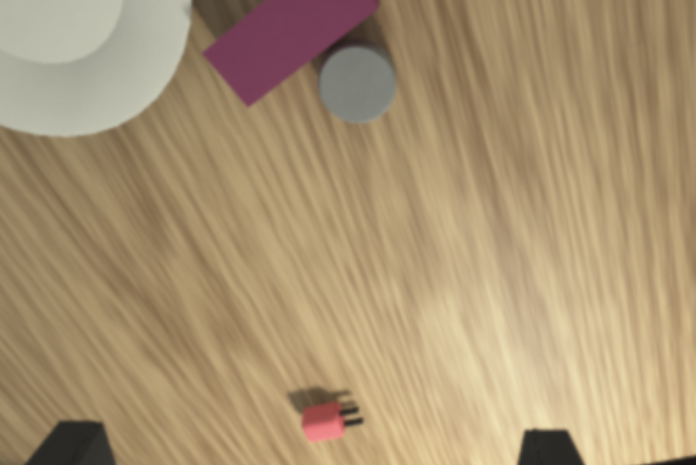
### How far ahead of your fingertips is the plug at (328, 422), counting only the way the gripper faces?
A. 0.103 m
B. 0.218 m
B. 0.218 m

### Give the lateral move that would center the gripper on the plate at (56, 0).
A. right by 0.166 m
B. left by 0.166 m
B. left by 0.166 m

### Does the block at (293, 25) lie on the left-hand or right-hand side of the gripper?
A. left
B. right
A. left

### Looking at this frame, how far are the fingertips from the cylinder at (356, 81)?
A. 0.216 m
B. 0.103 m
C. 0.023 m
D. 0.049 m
A. 0.216 m

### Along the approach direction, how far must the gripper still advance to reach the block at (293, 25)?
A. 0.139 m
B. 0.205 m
B. 0.205 m

